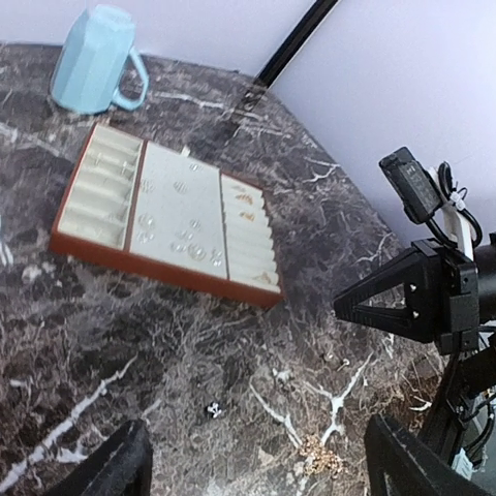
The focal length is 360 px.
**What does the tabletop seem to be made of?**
It looks like dark, veined marble or a marble-patterned surface.

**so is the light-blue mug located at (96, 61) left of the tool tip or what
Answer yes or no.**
yes

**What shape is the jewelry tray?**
Rectangular

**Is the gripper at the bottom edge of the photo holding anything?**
No, nothing

